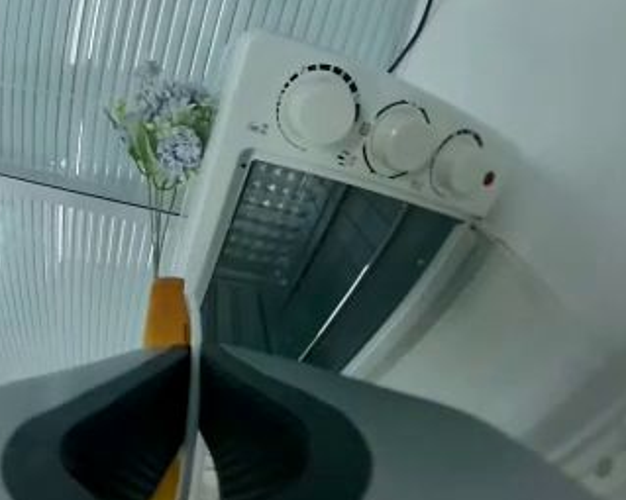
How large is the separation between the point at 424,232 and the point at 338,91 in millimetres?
211

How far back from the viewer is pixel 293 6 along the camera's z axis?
14.35 inches

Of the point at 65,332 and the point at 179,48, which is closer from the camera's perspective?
the point at 179,48

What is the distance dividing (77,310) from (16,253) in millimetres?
200

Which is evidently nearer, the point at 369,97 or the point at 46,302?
the point at 369,97

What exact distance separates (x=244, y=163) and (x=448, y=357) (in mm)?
279

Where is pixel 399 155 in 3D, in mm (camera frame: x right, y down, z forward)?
(58, -59, 196)

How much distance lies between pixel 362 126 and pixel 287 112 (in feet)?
0.170

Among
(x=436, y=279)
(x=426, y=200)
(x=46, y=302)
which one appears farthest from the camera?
(x=46, y=302)

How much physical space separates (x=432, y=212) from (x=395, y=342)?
15.0 cm

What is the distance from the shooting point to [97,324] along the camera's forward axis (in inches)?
22.88

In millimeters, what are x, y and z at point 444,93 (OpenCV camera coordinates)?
(180, -189, 364)

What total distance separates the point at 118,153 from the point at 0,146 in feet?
0.765

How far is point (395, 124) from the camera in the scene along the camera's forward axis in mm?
190

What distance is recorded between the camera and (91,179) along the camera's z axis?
395mm

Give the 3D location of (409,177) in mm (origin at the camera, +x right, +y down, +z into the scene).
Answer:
(72, -51, 226)

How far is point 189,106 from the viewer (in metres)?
0.243

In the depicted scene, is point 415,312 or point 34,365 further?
point 34,365

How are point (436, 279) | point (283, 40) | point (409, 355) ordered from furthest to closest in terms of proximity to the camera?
1. point (409, 355)
2. point (436, 279)
3. point (283, 40)

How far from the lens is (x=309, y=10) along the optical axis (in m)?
0.375

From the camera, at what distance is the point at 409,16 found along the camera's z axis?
0.422 m

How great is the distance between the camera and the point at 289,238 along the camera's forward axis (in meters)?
0.554

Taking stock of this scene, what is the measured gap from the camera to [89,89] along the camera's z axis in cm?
31.7
